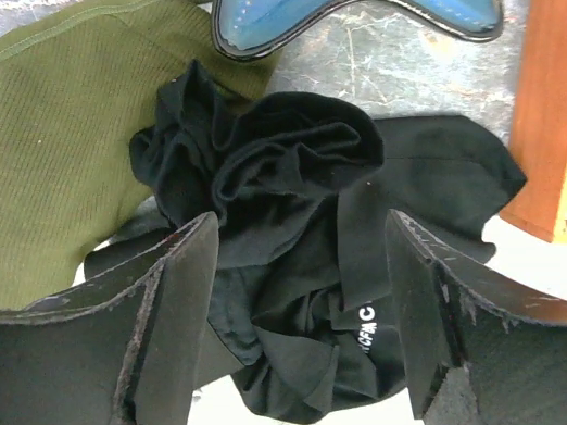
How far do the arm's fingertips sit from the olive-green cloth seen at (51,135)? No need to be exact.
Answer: Around 12 centimetres to the olive-green cloth seen at (51,135).
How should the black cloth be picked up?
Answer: Pinch a raised fold
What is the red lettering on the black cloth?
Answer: The lettering is white, not red
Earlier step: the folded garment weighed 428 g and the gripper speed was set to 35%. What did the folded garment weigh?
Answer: 428 g
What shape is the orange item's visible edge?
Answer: Long and mostly straight
